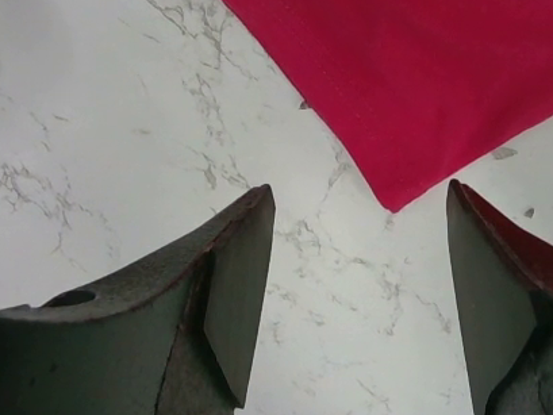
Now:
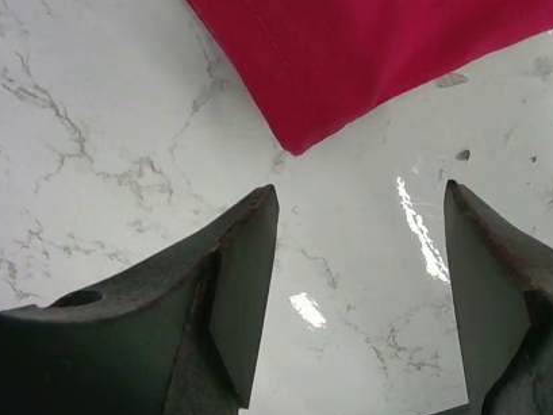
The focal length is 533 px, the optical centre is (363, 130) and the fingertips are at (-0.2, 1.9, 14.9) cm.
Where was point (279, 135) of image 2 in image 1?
[378, 196]
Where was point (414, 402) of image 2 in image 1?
out of view
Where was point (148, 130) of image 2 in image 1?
[302, 201]
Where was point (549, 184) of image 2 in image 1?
out of view
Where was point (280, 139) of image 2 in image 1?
[379, 199]
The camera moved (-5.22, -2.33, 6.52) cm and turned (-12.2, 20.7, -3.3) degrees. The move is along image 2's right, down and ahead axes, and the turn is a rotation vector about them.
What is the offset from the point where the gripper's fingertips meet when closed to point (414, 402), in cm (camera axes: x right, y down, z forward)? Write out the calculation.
In image 1: out of view, so can't triangulate
Estimated depth ≈ 29.9 cm
Right of the camera = (x - centre x) · depth / focal length = (414 - 363) · 29.9 / 533 = 2.9 cm
Down from the camera = (y - centre y) · depth / focal length = (402 - 130) · 29.9 / 533 = 15.3 cm
Offset = (right, down, depth) - fingertips = (2.9, 15.3, 29.9) - (-0.2, 1.9, 14.9) = (3.1, 13.4, 15.0) cm
Between the fingers? no
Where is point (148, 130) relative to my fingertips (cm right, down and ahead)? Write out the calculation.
In image 1: (302, 201)
Lens distortion: small
Corrected for the turn = (302, 201) rotated by (12.2, -20.7, 3.3) degrees = (88, 77)
Shift in x = 88 - 148 = -60 px
Pixels from centre = 88 - 363 = -275 px
Depth = (focal length · move right - pixels from centre · move ahead) / shift = (533 · (-5.22) - (-275) · 6.52) / (-60) = (-2782.26 - (-1793)) / (-60) = -989.26 / (-60) = 16.5 cm
Right of the camera = (x - centre x) · depth / focal length = (148 - 363) · 16.5 / 533 = -6.7 cm
Down from the camera = (y - centre y) · depth / focal length = (130 - 130) · 16.5 / 533 = 0.0 cm
Offset = (right, down, depth) - fingertips = (-6.7, 0.0, 16.5) - (-0.2, 1.9, 14.9) = (-6.5, -1.9, 1.6) cm
Between the fingers? no
